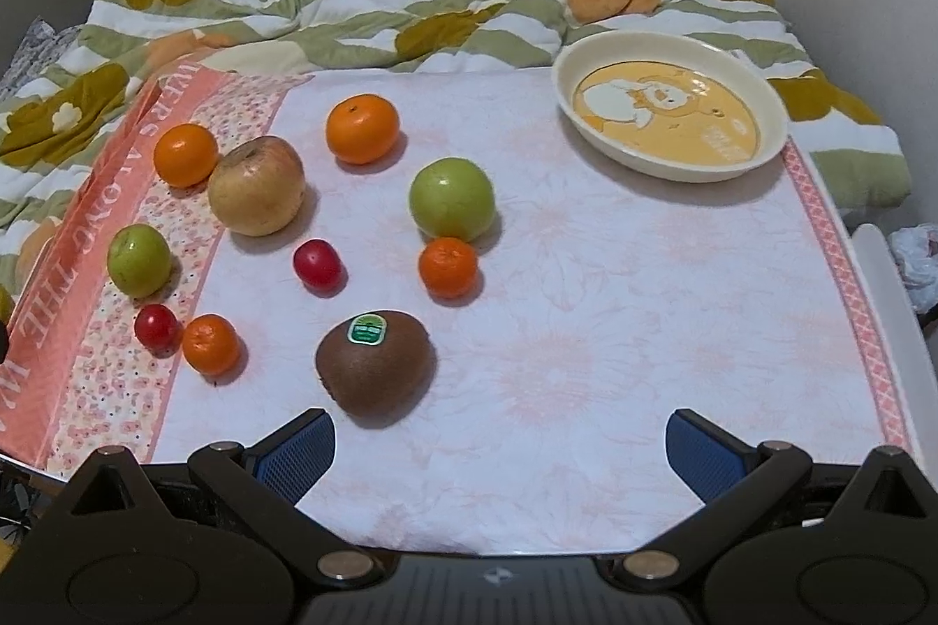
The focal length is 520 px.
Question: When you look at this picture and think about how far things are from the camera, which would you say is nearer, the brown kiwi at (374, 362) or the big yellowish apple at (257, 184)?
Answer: brown kiwi

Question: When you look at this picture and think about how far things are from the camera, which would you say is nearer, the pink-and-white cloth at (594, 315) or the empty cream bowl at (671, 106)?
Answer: pink-and-white cloth

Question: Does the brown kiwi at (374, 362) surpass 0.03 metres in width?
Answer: Yep

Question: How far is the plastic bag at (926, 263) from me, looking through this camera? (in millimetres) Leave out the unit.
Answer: 639

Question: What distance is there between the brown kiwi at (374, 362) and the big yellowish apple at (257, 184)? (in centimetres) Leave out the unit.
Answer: 15.4

